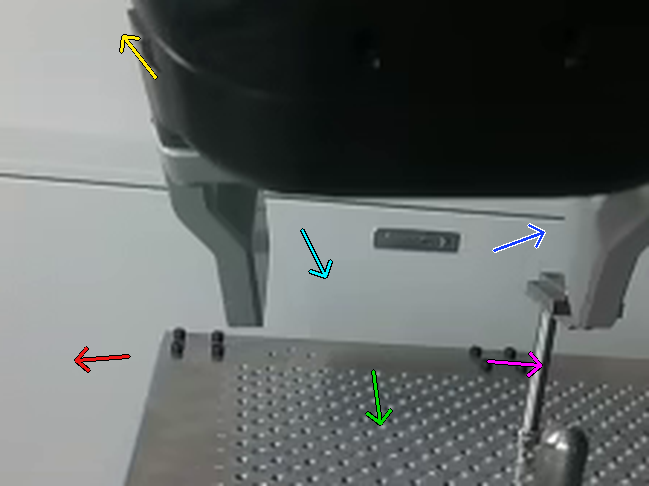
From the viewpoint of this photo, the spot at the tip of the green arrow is 577 mm away.
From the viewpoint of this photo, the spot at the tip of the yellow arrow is 1247 mm away.
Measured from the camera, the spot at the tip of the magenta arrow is 569 mm away.
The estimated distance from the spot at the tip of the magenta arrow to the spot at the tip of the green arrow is 111 mm.
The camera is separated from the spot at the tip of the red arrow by 1178 mm.
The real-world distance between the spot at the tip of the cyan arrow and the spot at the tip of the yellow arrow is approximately 443 mm.
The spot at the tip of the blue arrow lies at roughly 1193 mm from the camera.
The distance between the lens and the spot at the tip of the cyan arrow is 1176 mm.
